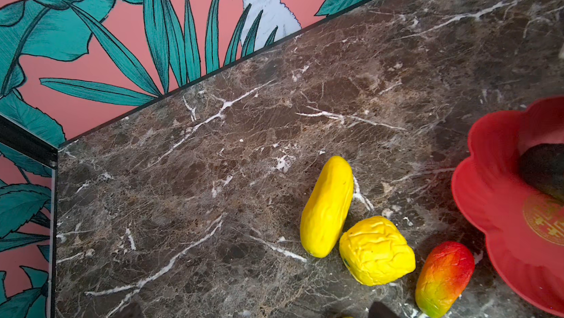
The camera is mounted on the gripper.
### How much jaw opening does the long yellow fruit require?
I'd put it at 1.9 inches.

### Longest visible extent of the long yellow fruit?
Roughly 4.7 inches.

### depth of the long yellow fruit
Around 10.6 inches.

